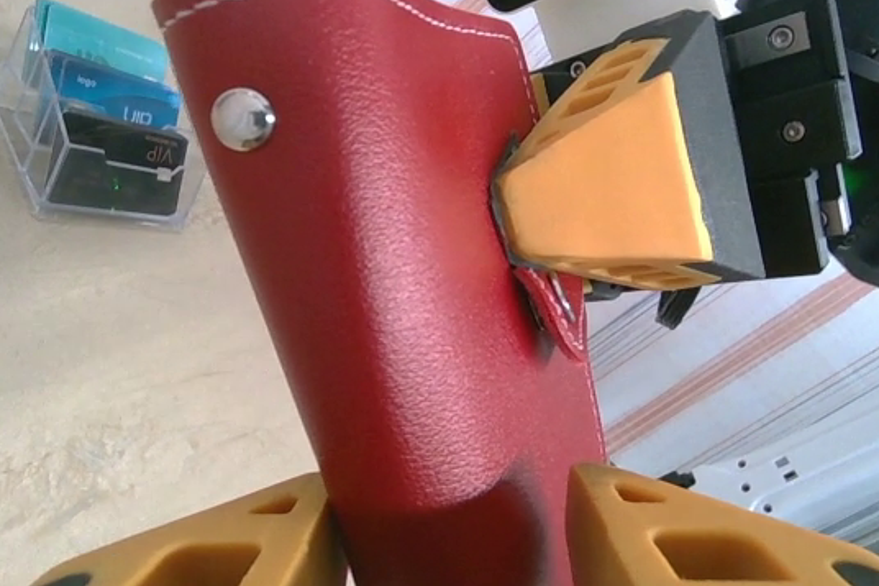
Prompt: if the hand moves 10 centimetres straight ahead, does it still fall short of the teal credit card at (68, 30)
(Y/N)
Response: Y

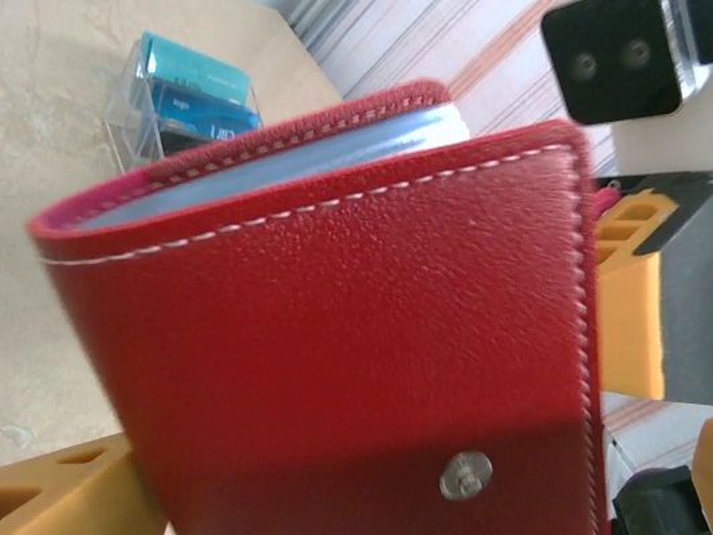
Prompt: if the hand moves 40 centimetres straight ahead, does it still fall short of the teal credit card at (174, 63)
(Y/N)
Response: N

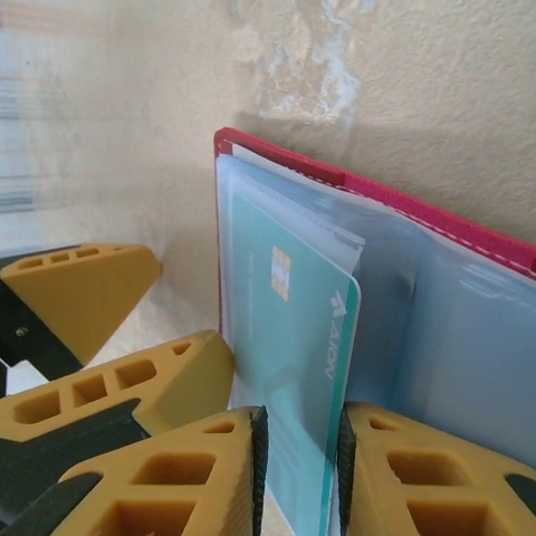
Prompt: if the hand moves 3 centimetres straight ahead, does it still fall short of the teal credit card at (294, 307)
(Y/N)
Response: N

